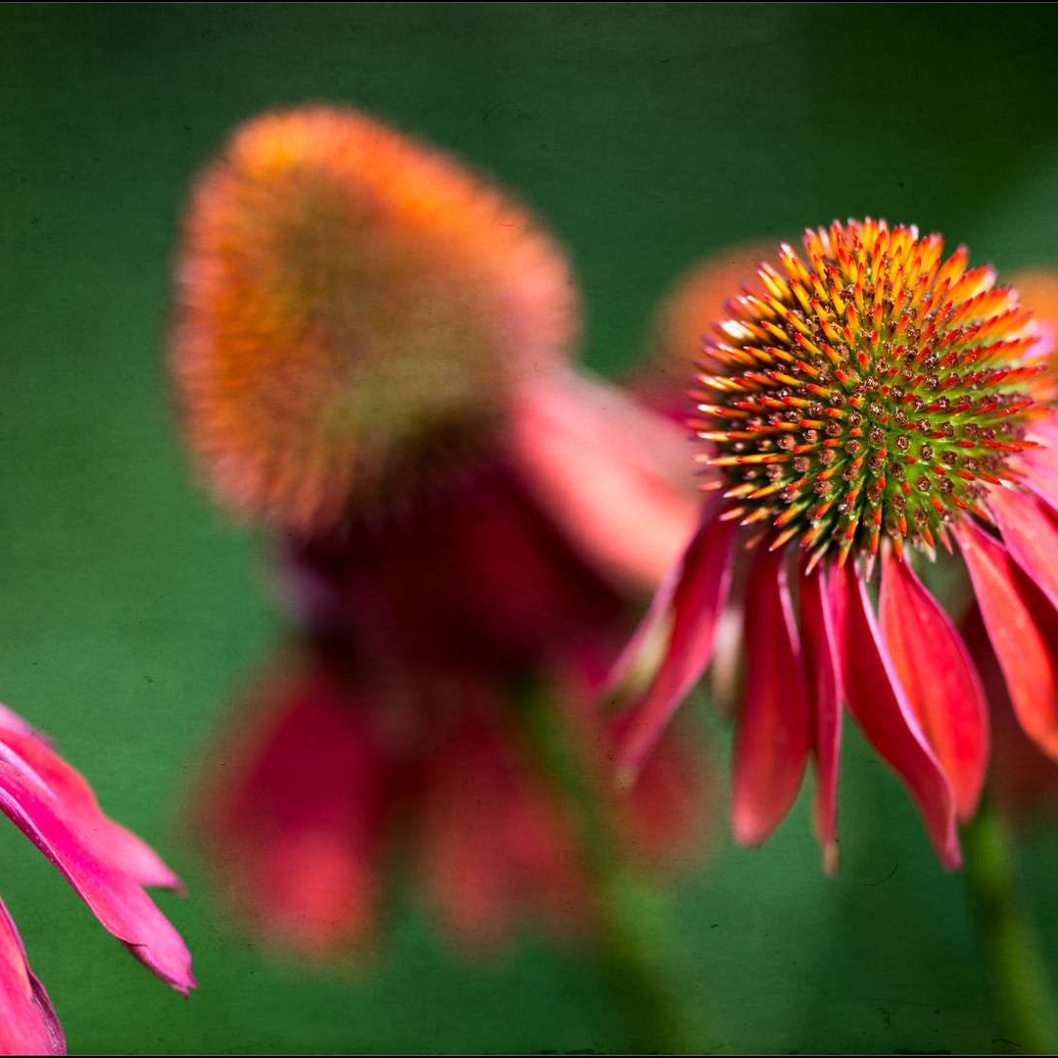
how far away is the second coneflower bloom near x=902, y=485 from the pink petal near x=823, y=700
Measure in m.
Answer: 0.019 m.
how far away is the pink petal near x=823, y=700 from the camera in this shot
Measure in m.
Answer: 0.168 m.
Would you mind estimating how wide the flower disc florets near x=868, y=389 is in m?
Answer: 0.029 m.
